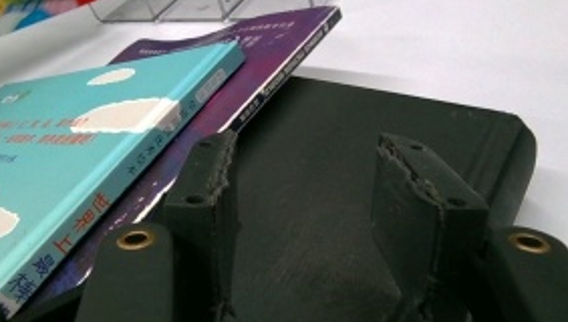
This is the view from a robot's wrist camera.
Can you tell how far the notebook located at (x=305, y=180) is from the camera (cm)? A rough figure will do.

That's 16 cm.

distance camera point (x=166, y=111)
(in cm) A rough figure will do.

About 17 cm.

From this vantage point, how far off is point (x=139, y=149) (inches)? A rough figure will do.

Looks like 6 in.

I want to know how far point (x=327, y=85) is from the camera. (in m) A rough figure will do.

It's 0.19 m away.

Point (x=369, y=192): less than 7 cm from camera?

No

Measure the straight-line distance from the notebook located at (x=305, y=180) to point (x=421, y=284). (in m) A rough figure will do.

I get 0.08 m.

